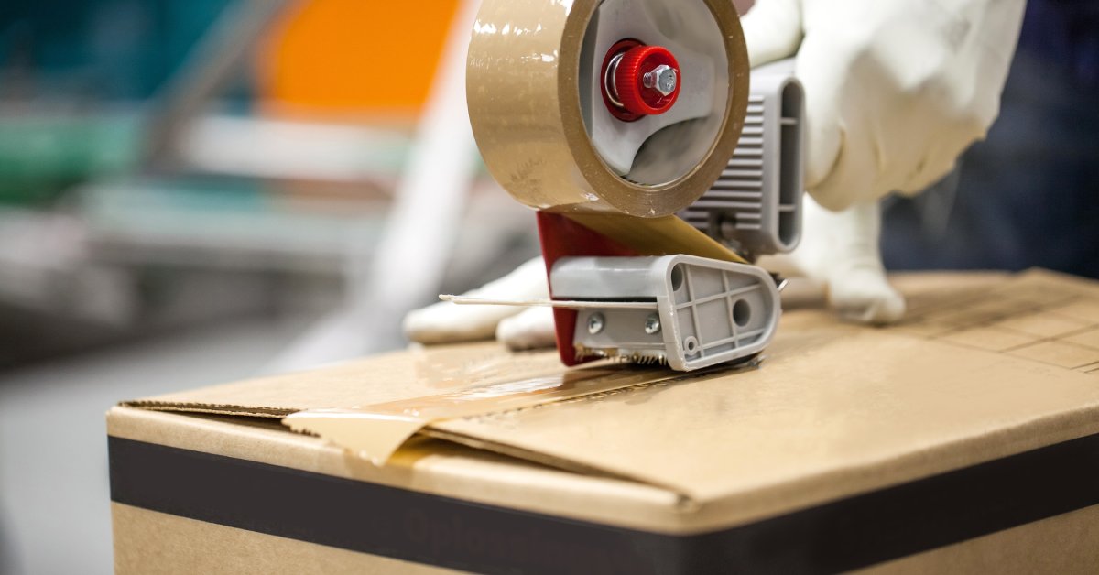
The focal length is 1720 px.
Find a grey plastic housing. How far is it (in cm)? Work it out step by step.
Position in the image: (670, 300)
Edges: (554, 296), (778, 316)
Size in pixels = sqrt((778 - 554)^2 + (316 - 296)^2) = 225 px
Actual size ≈ 8.8 cm
Distance from the camera = focal length * actual size / size in pixels = 1720 * 8.8 / 225 = 67.3 cm
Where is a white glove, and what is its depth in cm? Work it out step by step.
Position in the image: (491, 316)
Edges: (405, 331), (549, 296)
Size in pixels = sqrt((549 - 405)^2 + (331 - 296)^2) = 148 px
Actual size ≈ 7.1 cm
Distance from the camera = focal length * actual size / size in pixels = 1720 * 7.1 / 148 = 82.5 cm
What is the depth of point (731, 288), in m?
0.69
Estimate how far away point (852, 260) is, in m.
0.83
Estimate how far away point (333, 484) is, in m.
0.61
